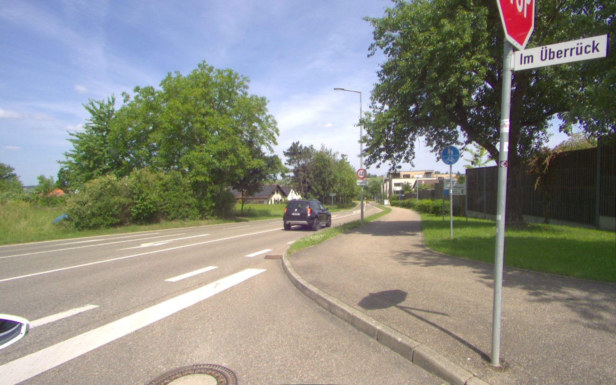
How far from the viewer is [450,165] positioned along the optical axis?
406 inches

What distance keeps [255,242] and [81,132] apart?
20133 mm

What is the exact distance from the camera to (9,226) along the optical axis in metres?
13.0

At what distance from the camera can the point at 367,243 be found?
34.2 feet

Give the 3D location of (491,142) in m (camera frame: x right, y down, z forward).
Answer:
(6.83, -2.00, 11.75)

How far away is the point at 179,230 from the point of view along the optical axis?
16.8m

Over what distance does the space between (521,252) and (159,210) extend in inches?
713

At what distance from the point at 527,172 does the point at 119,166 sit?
2752cm

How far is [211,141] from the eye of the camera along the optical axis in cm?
2257

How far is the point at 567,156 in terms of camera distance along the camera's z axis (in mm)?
14077

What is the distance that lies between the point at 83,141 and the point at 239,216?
13.0m

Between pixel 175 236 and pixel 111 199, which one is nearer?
pixel 175 236

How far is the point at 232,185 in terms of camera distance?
26.6m

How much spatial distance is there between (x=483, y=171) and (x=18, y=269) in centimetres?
2392

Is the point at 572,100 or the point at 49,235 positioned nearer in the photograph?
the point at 572,100

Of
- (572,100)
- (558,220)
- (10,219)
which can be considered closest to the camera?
(572,100)

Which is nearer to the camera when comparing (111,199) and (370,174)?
(111,199)

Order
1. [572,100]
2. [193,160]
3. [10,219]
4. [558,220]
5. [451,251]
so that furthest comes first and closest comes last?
[193,160], [558,220], [10,219], [451,251], [572,100]

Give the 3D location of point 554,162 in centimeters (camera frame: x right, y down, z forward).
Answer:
(1165, -163, 1488)

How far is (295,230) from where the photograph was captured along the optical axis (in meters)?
17.0

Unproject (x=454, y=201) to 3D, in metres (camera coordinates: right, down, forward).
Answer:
(11.96, 0.21, 25.78)

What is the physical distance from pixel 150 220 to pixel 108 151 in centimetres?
1078

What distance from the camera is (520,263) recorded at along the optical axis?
5578 millimetres
